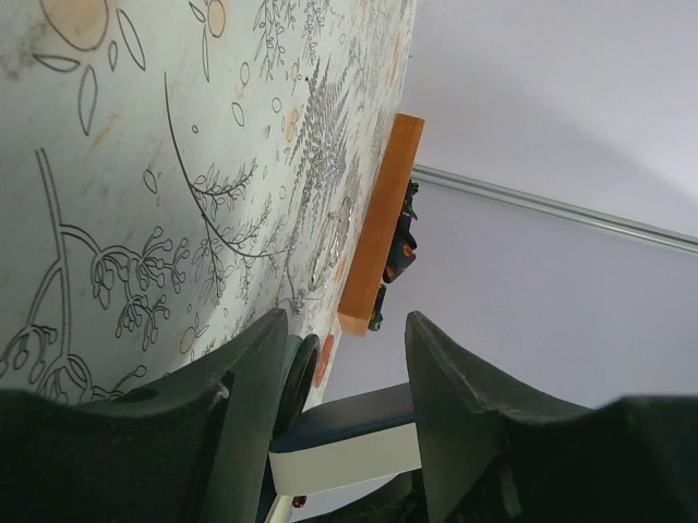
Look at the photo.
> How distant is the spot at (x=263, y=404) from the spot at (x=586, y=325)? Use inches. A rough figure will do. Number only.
39
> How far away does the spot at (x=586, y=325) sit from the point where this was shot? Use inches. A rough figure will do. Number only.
37
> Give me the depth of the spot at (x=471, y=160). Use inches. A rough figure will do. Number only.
36
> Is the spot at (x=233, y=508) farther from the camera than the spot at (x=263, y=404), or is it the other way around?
spot at (x=263, y=404)
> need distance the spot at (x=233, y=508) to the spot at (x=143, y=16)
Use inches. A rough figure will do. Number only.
4
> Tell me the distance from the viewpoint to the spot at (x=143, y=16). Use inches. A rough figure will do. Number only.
3
